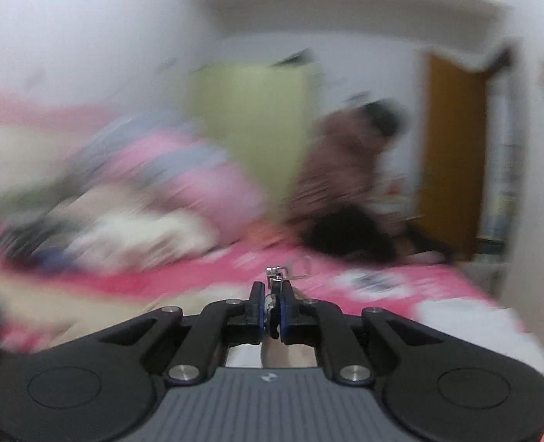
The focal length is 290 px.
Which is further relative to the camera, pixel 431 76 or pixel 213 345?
pixel 431 76

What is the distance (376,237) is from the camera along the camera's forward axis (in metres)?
0.882

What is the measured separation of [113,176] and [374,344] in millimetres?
1089

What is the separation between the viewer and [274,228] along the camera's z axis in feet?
3.971

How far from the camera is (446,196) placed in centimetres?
224.4

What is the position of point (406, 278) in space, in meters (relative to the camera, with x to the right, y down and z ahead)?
(0.439, 0.186, 0.866)

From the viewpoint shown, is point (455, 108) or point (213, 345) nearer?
point (213, 345)

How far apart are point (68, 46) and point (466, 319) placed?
2204 mm

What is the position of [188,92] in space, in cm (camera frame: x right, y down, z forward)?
(-79.5, -123.5, 251.6)

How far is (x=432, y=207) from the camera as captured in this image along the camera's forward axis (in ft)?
7.414

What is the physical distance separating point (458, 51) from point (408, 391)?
10.491 feet

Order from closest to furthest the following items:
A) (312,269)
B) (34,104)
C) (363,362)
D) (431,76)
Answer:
(363,362) → (312,269) → (34,104) → (431,76)

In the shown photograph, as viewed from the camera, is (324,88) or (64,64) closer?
(64,64)

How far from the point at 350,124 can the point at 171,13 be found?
7.084 ft

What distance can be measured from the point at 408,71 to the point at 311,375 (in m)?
2.972

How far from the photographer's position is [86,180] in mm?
999

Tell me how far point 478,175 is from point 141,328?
2938mm

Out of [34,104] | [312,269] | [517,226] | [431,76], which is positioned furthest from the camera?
[431,76]

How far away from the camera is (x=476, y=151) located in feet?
7.069

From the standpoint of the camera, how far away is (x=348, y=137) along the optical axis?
3.304ft

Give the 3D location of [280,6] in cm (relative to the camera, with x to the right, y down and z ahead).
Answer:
(9.4, -238.3, 258.1)

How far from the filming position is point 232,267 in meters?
0.854

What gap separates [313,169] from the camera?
1121 millimetres
